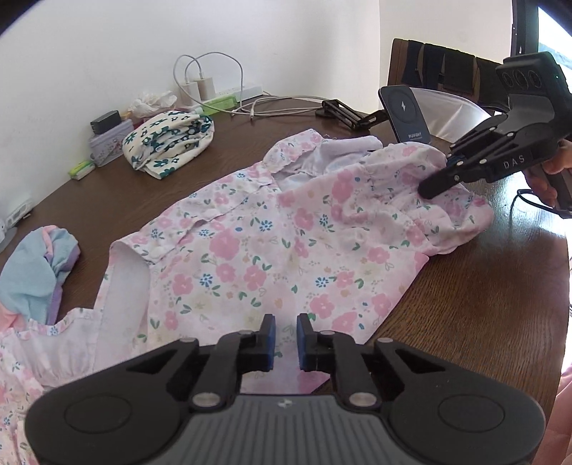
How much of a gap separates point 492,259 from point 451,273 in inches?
2.31

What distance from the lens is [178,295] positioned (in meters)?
0.177

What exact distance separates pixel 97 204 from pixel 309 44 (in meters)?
0.796

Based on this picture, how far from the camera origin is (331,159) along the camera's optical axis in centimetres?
28.7

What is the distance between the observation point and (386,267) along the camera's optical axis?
192 millimetres

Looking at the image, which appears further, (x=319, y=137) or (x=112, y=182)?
(x=112, y=182)

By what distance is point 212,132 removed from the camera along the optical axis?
0.384 meters

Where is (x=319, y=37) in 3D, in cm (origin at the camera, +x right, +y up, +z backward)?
(11.3, 75.1, -66.8)

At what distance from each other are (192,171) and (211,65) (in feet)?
1.379

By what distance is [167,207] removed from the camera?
0.287 m

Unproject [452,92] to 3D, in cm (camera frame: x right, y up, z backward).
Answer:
(50.9, 50.9, -57.6)

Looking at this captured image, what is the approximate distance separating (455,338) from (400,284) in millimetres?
58

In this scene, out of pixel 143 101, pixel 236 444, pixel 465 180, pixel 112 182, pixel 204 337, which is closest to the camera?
pixel 236 444

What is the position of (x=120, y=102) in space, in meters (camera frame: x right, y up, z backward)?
(-0.373, 0.353, -0.437)

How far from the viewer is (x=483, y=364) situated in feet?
0.444

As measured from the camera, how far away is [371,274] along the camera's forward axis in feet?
0.625

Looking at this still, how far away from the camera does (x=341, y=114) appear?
41.1 centimetres

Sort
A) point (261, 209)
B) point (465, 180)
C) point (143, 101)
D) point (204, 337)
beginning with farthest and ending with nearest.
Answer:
point (143, 101), point (261, 209), point (465, 180), point (204, 337)

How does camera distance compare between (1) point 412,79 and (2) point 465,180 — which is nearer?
(2) point 465,180

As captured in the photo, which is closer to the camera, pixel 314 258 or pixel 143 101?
pixel 314 258

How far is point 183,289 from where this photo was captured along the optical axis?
0.595ft

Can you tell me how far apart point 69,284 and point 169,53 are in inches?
22.03

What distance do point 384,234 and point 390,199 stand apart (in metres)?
0.037
